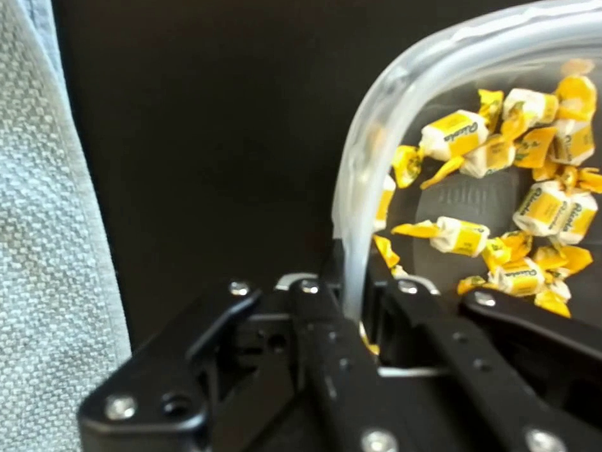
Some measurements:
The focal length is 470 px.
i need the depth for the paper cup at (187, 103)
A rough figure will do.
I can't tell, because I don't see any paper cup.
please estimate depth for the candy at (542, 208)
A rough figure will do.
21 cm
